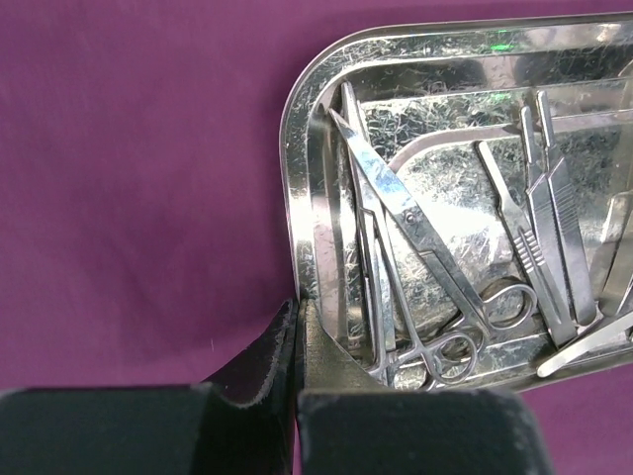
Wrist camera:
Q1. Can you tell how far the surface at (522, 226) is from the camera?
A1. Its depth is about 167 millimetres.

Q2. What's the depth of the surface at (416, 162) in this frame?
A2. 146 millimetres from the camera.

Q3. How far back from the lens is the surface at (321, 80)?
A3. Approximately 122 millimetres.

Q4. Is the surface at (521, 137) at less than 300 millimetres from the camera? Reply YES or NO.
A4. YES.

Q5. I need to know: is the surface at (587, 150) over 70 millimetres from the camera? Reply YES or NO.
A5. YES.

Q6. distance camera the surface at (206, 179)
A6. The surface at (206, 179) sits about 130 millimetres away.

Q7. Tell me how far into the scene the surface at (311, 357) sits, measured from the camera.
A7. Estimated at 89 millimetres.

